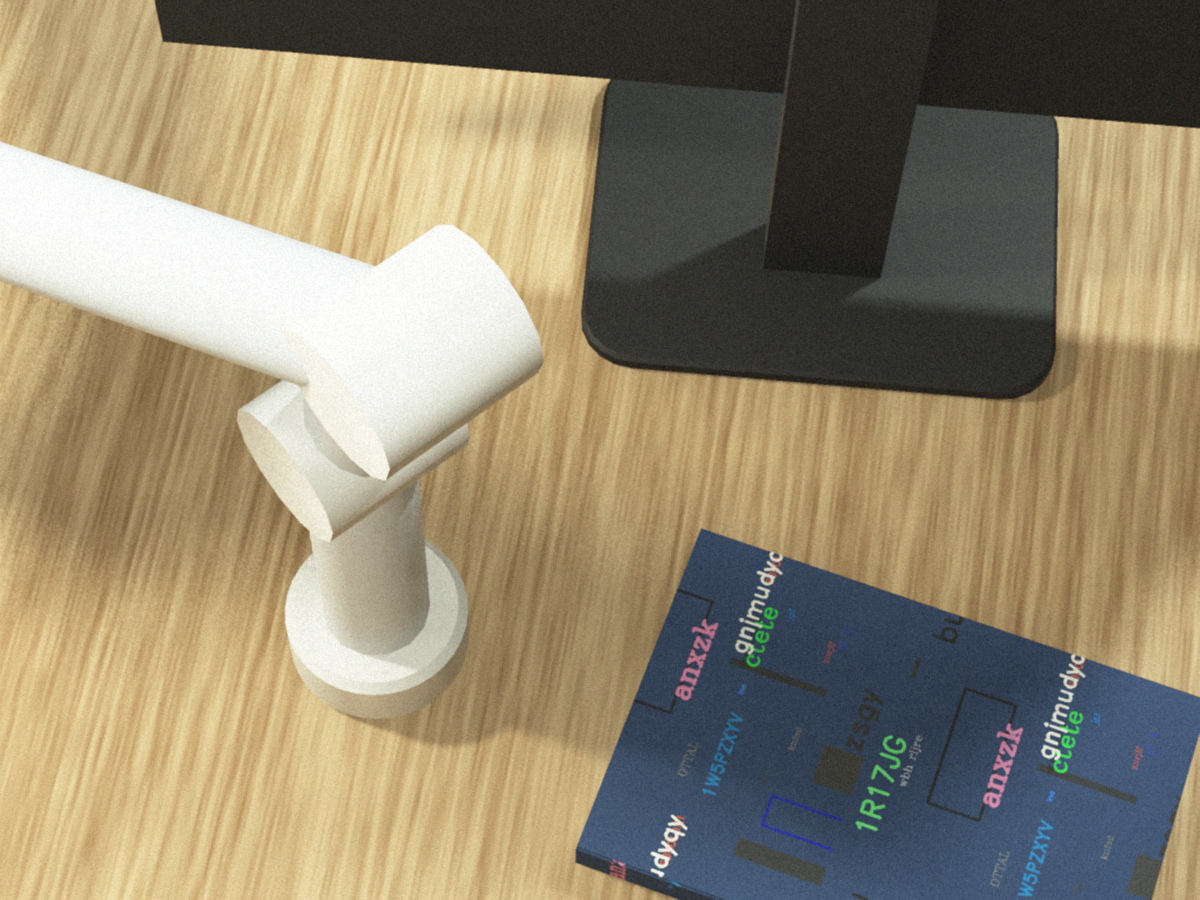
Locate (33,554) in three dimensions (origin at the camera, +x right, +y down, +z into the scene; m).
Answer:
(-0.252, 0.046, 1.245)

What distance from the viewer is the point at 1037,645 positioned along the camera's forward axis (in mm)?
1214

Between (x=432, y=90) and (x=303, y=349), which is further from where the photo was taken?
(x=432, y=90)

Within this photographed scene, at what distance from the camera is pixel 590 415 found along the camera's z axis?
1.282m

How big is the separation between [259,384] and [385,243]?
0.309 ft

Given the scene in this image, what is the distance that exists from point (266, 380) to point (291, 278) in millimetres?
368

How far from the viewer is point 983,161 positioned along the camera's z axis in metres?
1.338

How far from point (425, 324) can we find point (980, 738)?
0.398m

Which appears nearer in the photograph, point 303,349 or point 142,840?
point 303,349

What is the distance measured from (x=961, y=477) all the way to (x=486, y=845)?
0.276 m

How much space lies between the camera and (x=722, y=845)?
117.0 cm

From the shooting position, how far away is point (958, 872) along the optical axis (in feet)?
3.827

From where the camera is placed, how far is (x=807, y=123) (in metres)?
1.200

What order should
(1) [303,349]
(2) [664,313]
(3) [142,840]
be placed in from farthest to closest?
(2) [664,313] → (3) [142,840] → (1) [303,349]

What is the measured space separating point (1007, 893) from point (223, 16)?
0.501 meters

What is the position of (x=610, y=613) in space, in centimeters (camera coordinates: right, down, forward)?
(0.5, 7.2, 123.7)

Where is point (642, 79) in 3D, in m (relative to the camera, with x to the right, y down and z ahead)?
(0.019, -0.162, 1.227)

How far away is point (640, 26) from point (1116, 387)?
287 millimetres

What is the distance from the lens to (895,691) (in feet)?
3.947

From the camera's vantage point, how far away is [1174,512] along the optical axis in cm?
126.5

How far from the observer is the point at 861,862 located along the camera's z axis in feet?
3.831

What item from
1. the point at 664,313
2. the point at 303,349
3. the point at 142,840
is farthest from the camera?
the point at 664,313
